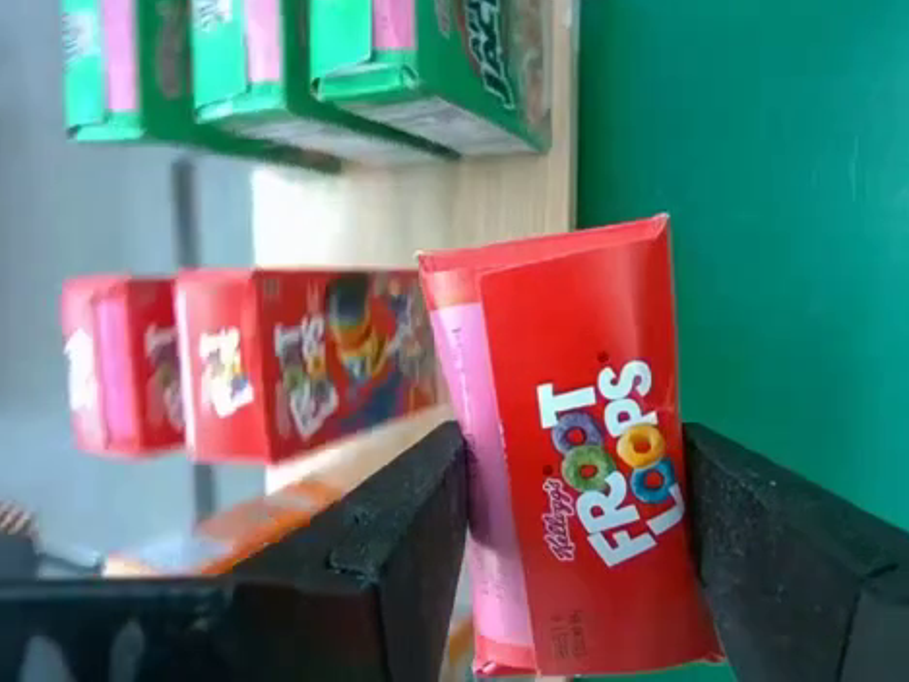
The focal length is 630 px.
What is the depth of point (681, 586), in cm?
9.6
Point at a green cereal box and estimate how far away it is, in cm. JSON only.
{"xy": [431, 51], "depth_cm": 18.8}
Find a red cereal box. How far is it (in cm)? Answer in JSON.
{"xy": [553, 305], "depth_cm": 9.3}
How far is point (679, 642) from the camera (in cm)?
9.8
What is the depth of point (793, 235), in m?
0.299
